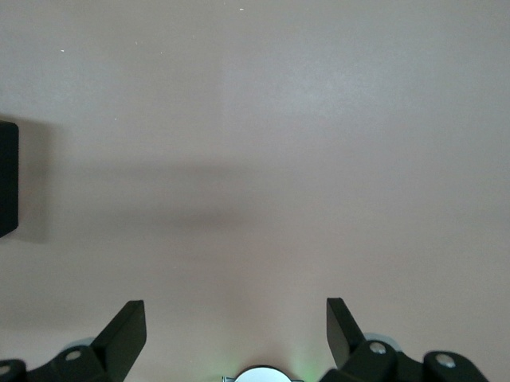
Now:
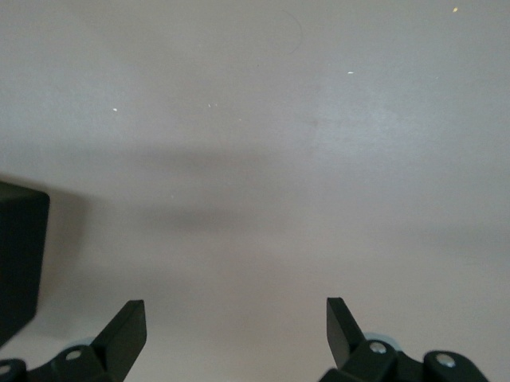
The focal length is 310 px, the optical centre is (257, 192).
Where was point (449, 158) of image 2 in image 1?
[323, 70]
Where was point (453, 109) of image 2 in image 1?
[321, 30]
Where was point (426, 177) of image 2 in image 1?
[307, 86]
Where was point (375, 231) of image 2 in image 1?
[273, 131]
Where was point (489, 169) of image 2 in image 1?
[353, 77]
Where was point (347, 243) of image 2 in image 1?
[253, 143]
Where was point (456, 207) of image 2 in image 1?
[332, 108]
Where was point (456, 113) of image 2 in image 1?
[324, 33]
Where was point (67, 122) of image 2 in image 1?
[28, 60]
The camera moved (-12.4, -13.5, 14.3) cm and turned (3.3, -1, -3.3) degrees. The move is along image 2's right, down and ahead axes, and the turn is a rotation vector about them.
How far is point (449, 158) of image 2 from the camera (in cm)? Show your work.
In image 1: (323, 70)
Lens distortion: small
Without the rotation = (323, 70) rotated by (-3.3, 1, 3.3) degrees = (334, 94)
Parallax in x = 334 - 449 = -115 px
Pixels from centre = 334 - 257 = 77 px
Depth = (focal length * move right - pixels from centre * move ahead) / parallax = (310 * (-12.4) - 77 * 14.3) / (-115) = (-3844 - 1101.1) / (-115) = -4945.1 / (-115) = 43.0 cm
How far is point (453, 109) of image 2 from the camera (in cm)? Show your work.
In image 1: (321, 30)
Lens distortion: small
Without the rotation = (321, 30) rotated by (-3.3, 1, 3.3) degrees = (333, 55)
Parallax in x = 333 - 453 = -120 px
Pixels from centre = 333 - 257 = 76 px
Depth = (focal length * move right - pixels from centre * move ahead) / parallax = (310 * (-12.4) - 76 * 14.3) / (-120) = (-3844 - 1086.8) / (-120) = -4930.8 / (-120) = 41.1 cm
